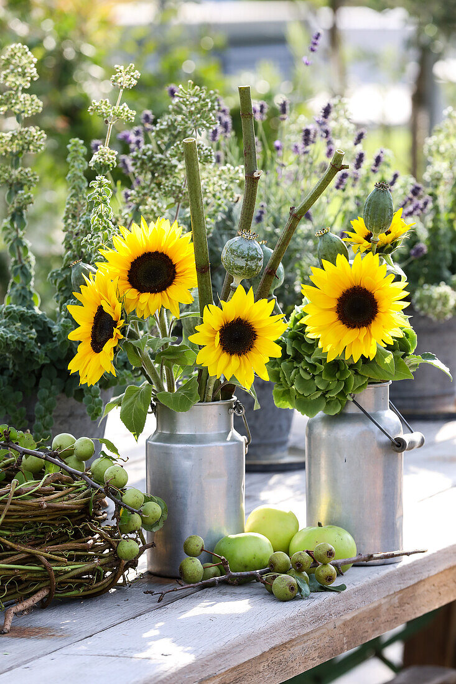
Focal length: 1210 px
Longest dimension, the second metal container at pixel [356, 472] vs the bare wooden branch at pixel [265, 571]: which is greater?
=> the bare wooden branch
Determine whether the green apple at pixel [327, 536] is wider than 0.04 m. Reply YES or NO.
=> YES
How much jaw opening does the aluminum milk can at pixel [195, 479] require (m)? No need to be exact.
=> around 0.1 m
Ignore everything else; how wide is the bouquet of sunflowers at pixel [183, 295] (m)? No need to be exact.
=> around 0.2 m
